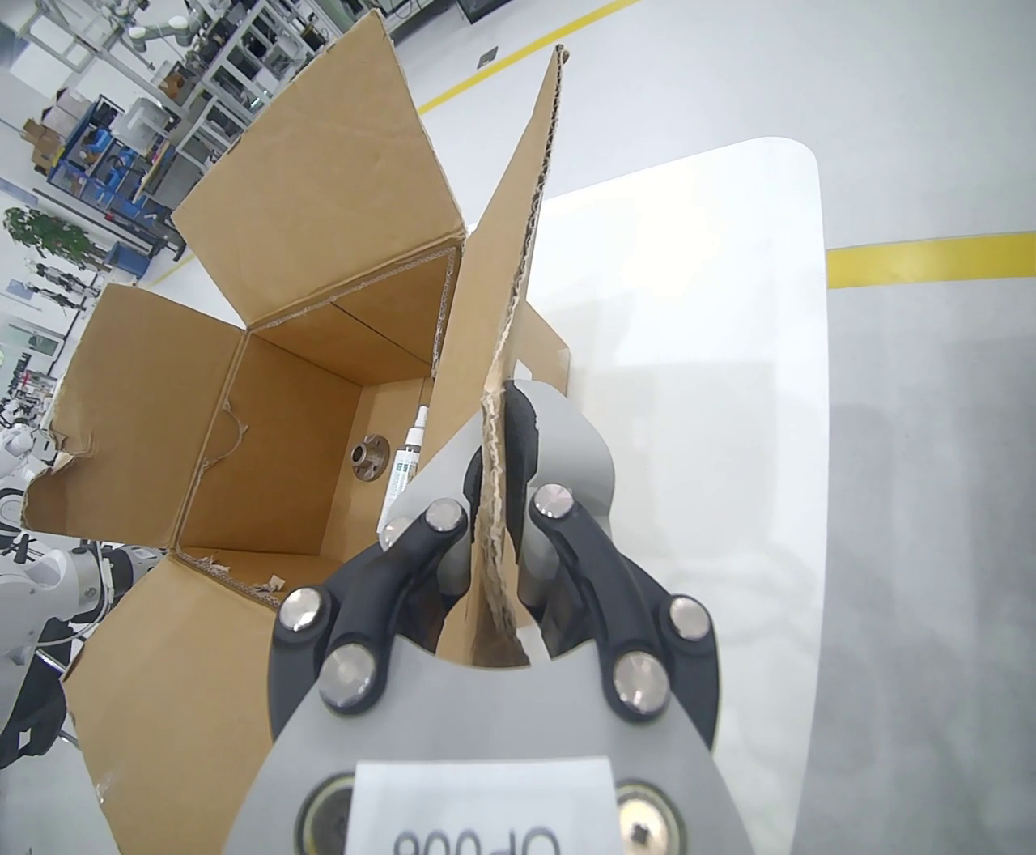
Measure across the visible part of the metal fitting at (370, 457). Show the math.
True size ≈ 5.8 cm
Endpoints: (354, 474), (387, 441)
Apparent size = sqrt((387 - 354)^2 + (474 - 441)^2) = 47 px
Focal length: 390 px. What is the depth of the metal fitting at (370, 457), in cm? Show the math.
Depth = focal length * true size / apparent size = 390 * 5.8 / 47 = 48.1 cm
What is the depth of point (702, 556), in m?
0.25
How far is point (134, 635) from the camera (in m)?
0.26
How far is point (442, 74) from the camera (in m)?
2.27
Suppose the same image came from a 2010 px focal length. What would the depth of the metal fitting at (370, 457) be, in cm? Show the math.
Depth = focal length * true size / apparent size = 2010 * 5.8 / 47 = 248.0 cm
